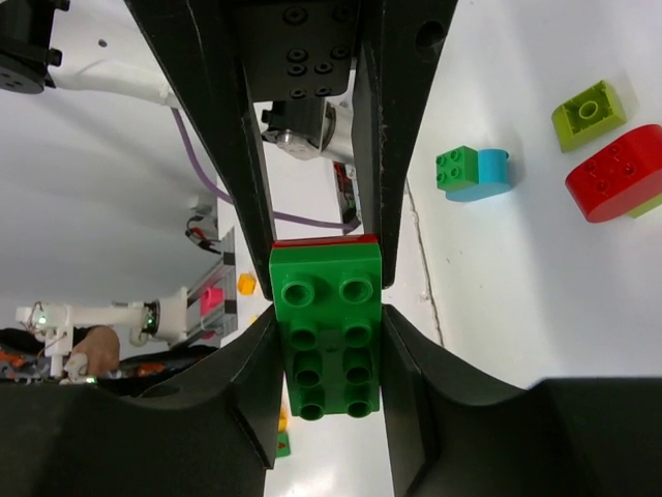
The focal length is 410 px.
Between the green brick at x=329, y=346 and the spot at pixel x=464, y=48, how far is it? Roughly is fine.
42 centimetres

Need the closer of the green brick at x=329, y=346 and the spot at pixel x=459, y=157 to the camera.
The green brick at x=329, y=346

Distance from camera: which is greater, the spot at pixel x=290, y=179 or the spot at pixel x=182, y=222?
The spot at pixel x=182, y=222

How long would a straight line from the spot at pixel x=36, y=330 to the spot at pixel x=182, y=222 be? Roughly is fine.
66 centimetres

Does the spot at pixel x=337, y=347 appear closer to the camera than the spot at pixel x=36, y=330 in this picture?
Yes

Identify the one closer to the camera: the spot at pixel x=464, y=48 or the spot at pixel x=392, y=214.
The spot at pixel x=392, y=214

